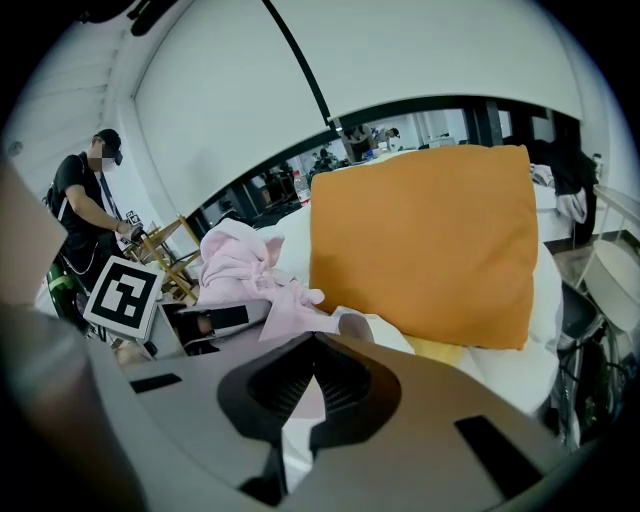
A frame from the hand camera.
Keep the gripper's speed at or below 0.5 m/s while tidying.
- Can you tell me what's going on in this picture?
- A gripper faces a white piece of furniture holding an orange cushion and a pink cloth, while a person in a black cap and dark clothes stands to the left in a bright room.
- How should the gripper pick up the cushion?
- Pinch a corner or edge gently
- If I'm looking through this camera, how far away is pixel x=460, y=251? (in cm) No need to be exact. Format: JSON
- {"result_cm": 18}
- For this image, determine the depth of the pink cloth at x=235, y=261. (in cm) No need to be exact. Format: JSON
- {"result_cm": 17}
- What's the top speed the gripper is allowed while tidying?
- The gripper may move at up to 0.5 m/s.
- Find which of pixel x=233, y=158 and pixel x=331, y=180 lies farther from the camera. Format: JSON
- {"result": "pixel x=233, y=158"}
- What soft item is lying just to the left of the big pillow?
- A pink cloth
